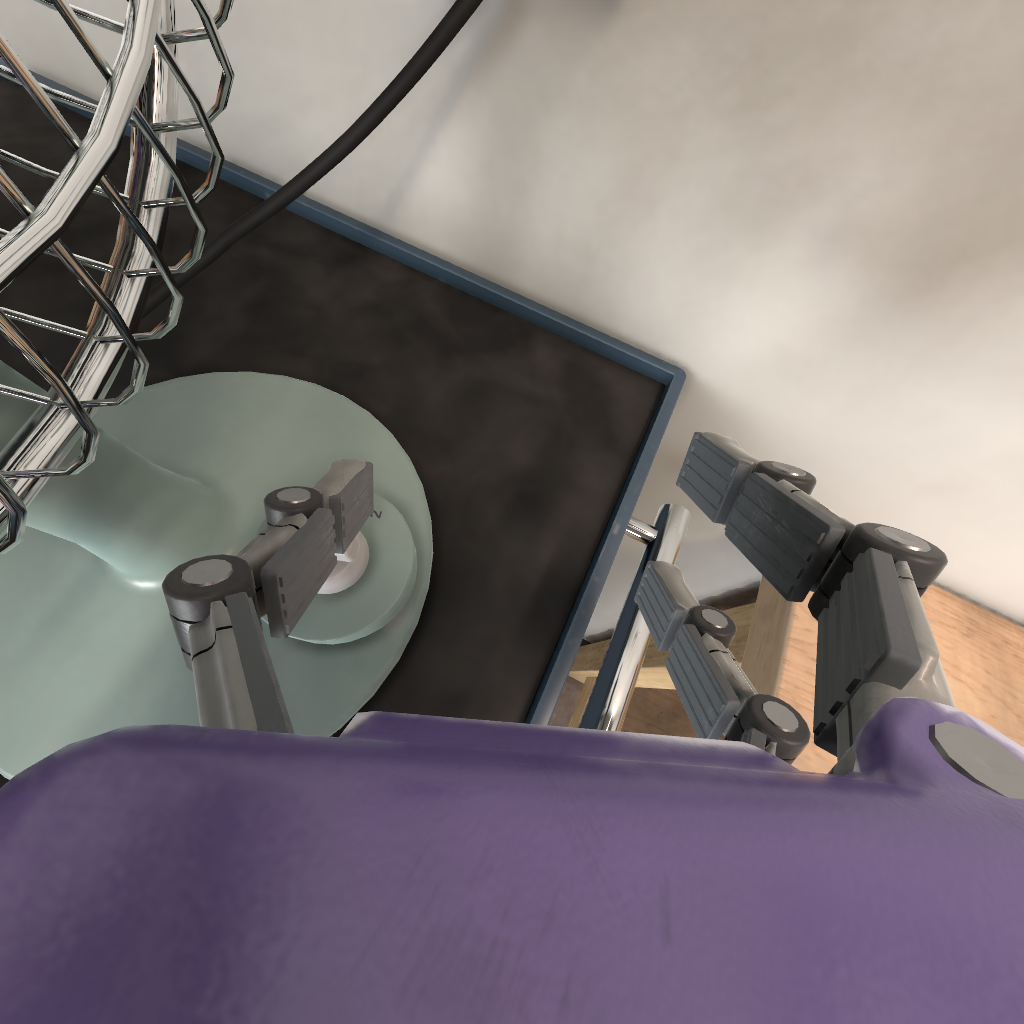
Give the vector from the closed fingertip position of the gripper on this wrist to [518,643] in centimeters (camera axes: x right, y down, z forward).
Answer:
(0.0, 6.5, 6.2)

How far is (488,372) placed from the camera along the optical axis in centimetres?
27.0

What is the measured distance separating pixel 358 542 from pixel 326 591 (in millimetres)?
25

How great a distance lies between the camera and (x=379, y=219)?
289 mm

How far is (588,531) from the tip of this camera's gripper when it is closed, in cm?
9.9

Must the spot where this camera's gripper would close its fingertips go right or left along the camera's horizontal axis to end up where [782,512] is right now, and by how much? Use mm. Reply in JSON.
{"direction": "right", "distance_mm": 60}

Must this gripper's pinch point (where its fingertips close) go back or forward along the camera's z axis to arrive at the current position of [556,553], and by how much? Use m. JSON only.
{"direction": "forward", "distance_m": 0.082}

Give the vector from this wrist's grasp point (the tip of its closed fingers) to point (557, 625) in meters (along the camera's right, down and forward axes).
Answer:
(0.020, 0.057, 0.068)

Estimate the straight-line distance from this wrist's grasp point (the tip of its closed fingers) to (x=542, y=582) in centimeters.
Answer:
8.5

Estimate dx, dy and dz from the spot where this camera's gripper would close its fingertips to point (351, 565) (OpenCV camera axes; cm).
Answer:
(-6.7, 1.9, 1.7)

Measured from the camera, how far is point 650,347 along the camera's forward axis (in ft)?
0.912

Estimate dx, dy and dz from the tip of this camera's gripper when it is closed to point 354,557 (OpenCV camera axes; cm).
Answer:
(-6.5, 1.6, 1.4)

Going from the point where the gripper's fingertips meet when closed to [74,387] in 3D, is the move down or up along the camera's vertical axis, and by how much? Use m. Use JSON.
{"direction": "up", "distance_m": 0.028}

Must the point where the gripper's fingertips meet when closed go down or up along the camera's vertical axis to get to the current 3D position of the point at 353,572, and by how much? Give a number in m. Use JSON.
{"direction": "down", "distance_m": 0.023}

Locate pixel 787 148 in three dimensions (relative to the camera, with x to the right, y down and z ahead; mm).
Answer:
(114, -150, 170)

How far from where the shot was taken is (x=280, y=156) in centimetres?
28.2

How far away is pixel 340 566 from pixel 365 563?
1.4 centimetres

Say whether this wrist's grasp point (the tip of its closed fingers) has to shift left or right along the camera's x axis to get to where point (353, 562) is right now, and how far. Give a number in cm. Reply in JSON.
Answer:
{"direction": "left", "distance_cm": 6.7}

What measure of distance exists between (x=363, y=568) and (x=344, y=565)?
0.50 inches

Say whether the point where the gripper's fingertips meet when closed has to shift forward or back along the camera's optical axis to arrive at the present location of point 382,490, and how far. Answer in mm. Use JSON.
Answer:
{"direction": "forward", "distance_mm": 63}
